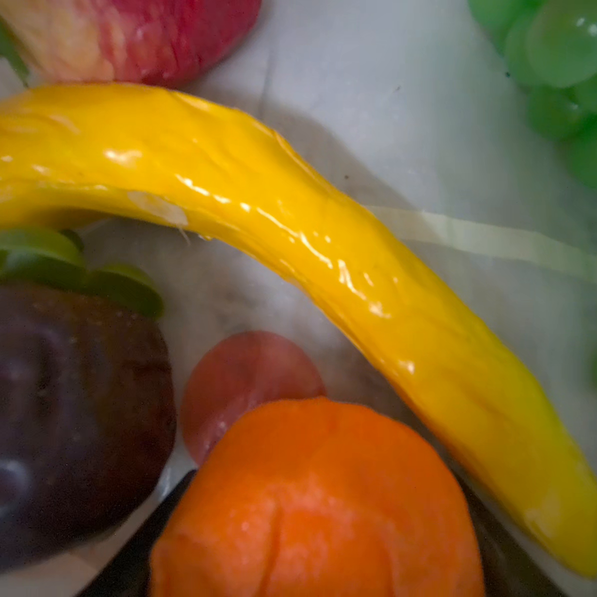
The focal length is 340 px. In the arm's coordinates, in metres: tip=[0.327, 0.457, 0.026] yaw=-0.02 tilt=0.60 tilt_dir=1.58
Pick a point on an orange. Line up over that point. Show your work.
Orange: at (315, 496)
Going straight down, the gripper lands at: (323, 487)
Offset right in the image ~ 0.000 m
Offset up in the image ~ 0.014 m, ignoring height (the point only appears below the landing spot because of the viewpoint)
Image right, in the arm's axes = (cos(yaw), sin(yaw)) = (cos(-0.02), sin(-0.02)) = (1.000, -0.020)
Image up, in the arm's axes = (-sin(yaw), cos(yaw)) = (0.020, 1.000)
Move = offset right * image right + offset up * image up = 0.000 * (1.000, -0.020) + 0.014 * (0.020, 1.000) = (0.000, 0.014) m
Target = tip + move = (0.327, 0.457) + (0.000, 0.014) = (0.327, 0.471) m
Length of the move = sqrt(0.000**2 + 0.014**2) = 0.014 m
Lined up before the move (within 0.02 m)? 0.014 < 0.02, so yes
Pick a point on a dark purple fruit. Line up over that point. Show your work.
Dark purple fruit: at (3, 402)
Going straight down, the gripper lands at: (323, 487)
Offset right in the image ~ -0.049 m
Offset up in the image ~ 0.029 m
Image right, in the arm's axes = (cos(yaw), sin(yaw)) = (cos(-0.02), sin(-0.02)) = (1.000, -0.020)
Image up, in the arm's axes = (-sin(yaw), cos(yaw)) = (0.020, 1.000)
Move = offset right * image right + offset up * image up = -0.049 * (1.000, -0.020) + 0.029 * (0.020, 1.000) = (-0.048, 0.030) m
Target = tip + move = (0.327, 0.457) + (-0.048, 0.030) = (0.279, 0.487) m
Length of the move = sqrt((-0.048)**2 + 0.030**2) = 0.057 m
Lined up before the move (within 0.02 m)? 0.057 >= 0.02, so no
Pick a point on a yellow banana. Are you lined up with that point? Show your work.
Yellow banana: at (263, 220)
Going straight down, the gripper lands at: (323, 487)
Offset right in the image ~ -0.012 m
Offset up in the image ~ 0.062 m
Image right, in the arm's axes = (cos(yaw), sin(yaw)) = (cos(-0.02), sin(-0.02)) = (1.000, -0.020)
Image up, in the arm's axes = (-sin(yaw), cos(yaw)) = (0.020, 1.000)
Move = offset right * image right + offset up * image up = -0.012 * (1.000, -0.020) + 0.062 * (0.020, 1.000) = (-0.011, 0.062) m
Target = tip + move = (0.327, 0.457) + (-0.011, 0.062) = (0.316, 0.519) m
Length of the move = sqrt((-0.011)**2 + 0.062**2) = 0.063 m
Lined up (within 0.02 m)? 0.063 >= 0.02, so no
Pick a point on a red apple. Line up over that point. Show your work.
Red apple: at (128, 34)
Going straight down, the gripper lands at: (323, 487)
Offset right in the image ~ -0.045 m
Offset up in the image ~ 0.103 m
Image right, in the arm's axes = (cos(yaw), sin(yaw)) = (cos(-0.02), sin(-0.02)) = (1.000, -0.020)
Image up, in the arm's axes = (-sin(yaw), cos(yaw)) = (0.020, 1.000)
Move = offset right * image right + offset up * image up = -0.045 * (1.000, -0.020) + 0.103 * (0.020, 1.000) = (-0.043, 0.104) m
Target = tip + move = (0.327, 0.457) + (-0.043, 0.104) = (0.284, 0.561) m
Length of the move = sqrt((-0.043)**2 + 0.104**2) = 0.113 m
Lined up before the move (within 0.02 m)? 0.113 >= 0.02, so no
